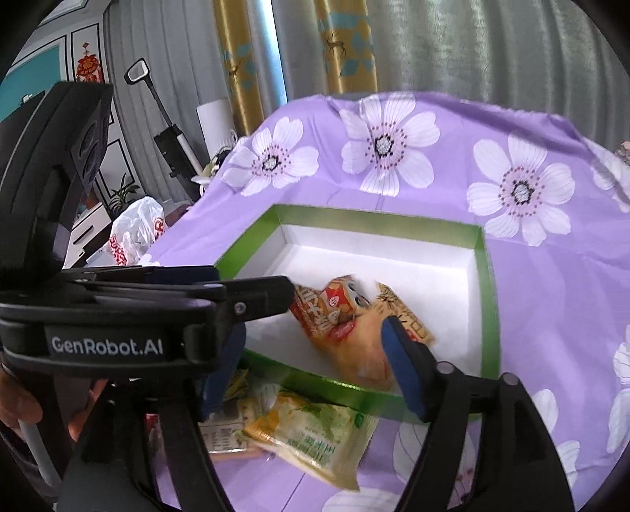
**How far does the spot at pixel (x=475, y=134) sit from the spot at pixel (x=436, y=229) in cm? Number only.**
27.4

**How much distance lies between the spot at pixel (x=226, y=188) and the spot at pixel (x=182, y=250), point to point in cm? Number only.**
19.7

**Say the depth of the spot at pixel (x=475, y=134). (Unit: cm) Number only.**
33.9

